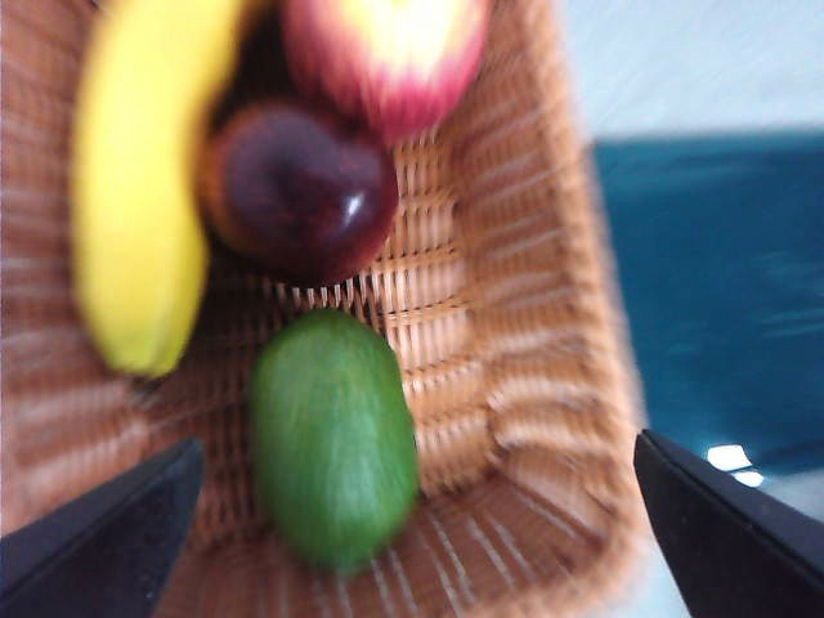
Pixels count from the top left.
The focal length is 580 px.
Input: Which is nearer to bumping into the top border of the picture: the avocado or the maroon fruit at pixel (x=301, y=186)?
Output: The maroon fruit.
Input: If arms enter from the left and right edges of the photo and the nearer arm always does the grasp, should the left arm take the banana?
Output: Yes.
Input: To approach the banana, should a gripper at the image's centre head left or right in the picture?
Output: Left.
